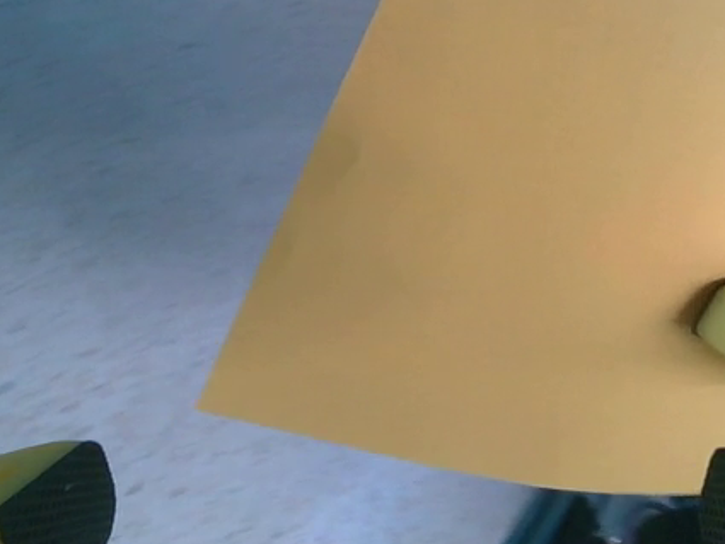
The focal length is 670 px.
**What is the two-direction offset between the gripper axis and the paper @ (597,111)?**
Right 3.9cm / up 3.3cm

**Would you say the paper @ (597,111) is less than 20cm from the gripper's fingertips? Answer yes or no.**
Yes

